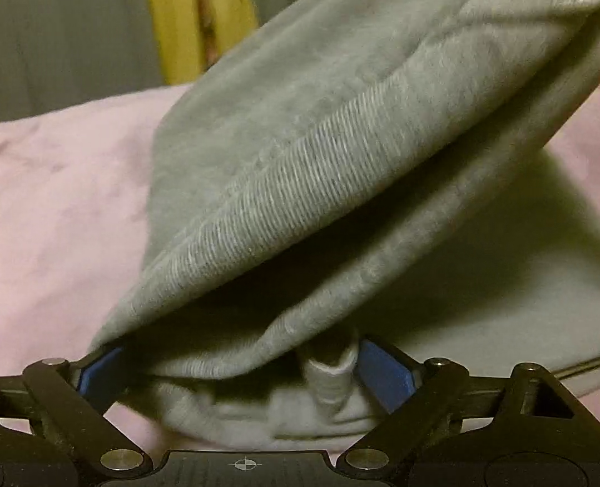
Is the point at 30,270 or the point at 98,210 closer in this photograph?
the point at 30,270

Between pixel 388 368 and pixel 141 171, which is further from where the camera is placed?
pixel 141 171

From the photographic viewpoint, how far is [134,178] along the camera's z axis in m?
0.306

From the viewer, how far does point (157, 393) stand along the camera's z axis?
0.134 meters

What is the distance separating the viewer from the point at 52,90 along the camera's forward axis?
0.993 meters

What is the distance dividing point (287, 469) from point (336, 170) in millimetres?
64

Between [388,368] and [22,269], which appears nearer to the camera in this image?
[388,368]

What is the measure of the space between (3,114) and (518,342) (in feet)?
4.350

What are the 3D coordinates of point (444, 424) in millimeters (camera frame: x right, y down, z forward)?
(32, 38, 79)

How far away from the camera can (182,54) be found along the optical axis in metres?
1.053

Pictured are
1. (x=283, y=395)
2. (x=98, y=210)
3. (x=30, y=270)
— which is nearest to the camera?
(x=283, y=395)

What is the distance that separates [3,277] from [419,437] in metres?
0.268

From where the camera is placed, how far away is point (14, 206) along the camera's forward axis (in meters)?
0.290

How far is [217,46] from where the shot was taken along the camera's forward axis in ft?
3.555

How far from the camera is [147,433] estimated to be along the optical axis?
0.150m

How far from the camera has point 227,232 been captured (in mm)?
99

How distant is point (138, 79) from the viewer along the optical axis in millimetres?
1068

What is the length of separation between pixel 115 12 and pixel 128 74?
19.2 centimetres

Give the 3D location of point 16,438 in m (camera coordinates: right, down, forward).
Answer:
(-0.049, 0.035, 0.055)

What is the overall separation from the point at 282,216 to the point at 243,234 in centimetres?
1.0

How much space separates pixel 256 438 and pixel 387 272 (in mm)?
80

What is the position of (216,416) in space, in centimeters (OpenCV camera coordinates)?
(-2.9, 6.3, 14.0)

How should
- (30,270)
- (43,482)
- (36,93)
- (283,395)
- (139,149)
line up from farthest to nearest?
(36,93) → (139,149) → (30,270) → (283,395) → (43,482)
